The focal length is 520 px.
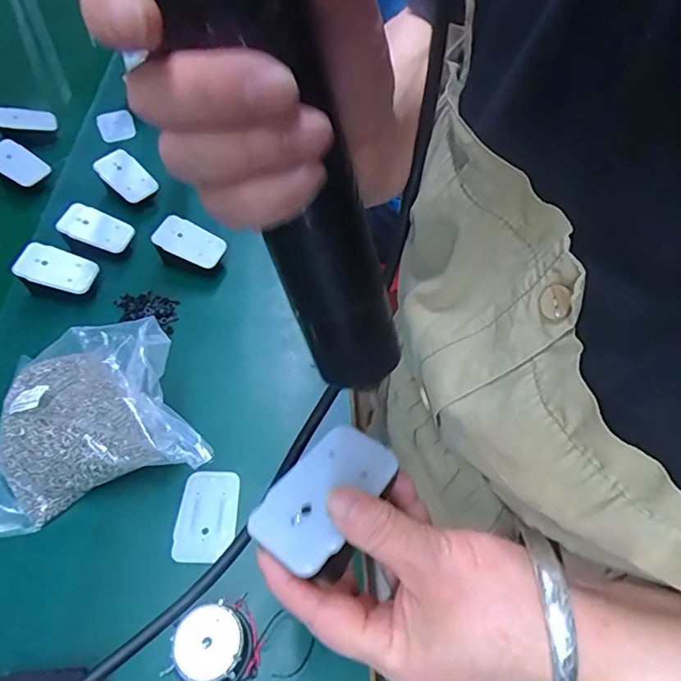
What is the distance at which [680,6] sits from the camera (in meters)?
0.14

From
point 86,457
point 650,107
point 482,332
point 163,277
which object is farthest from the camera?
point 163,277

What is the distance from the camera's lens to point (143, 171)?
0.61 metres

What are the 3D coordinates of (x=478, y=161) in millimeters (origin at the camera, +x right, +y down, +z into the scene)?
(53, -69, 200)

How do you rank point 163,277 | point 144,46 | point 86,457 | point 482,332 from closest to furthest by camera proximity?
1. point 144,46
2. point 482,332
3. point 86,457
4. point 163,277

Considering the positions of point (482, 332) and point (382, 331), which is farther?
point (482, 332)

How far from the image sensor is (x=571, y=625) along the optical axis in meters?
0.19

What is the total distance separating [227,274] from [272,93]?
1.451 ft

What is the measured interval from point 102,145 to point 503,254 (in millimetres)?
668

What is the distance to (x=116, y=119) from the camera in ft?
2.38

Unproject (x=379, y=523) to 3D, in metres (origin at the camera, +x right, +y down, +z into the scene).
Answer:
(0.016, 0.076, 0.216)

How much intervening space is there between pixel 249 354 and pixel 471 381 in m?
0.32

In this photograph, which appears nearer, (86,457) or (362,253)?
(362,253)

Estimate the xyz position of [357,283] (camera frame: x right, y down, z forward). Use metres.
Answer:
(0.006, -0.021, 0.190)

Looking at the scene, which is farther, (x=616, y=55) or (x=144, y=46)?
(x=616, y=55)

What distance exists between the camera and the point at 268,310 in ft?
1.77

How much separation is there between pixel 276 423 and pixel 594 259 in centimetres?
33.4

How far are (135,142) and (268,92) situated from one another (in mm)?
660

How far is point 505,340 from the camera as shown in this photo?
0.708ft

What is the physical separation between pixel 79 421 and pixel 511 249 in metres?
0.34

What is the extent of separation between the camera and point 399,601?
0.21 meters

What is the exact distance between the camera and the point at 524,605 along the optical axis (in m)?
0.19

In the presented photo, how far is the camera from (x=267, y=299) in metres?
0.55
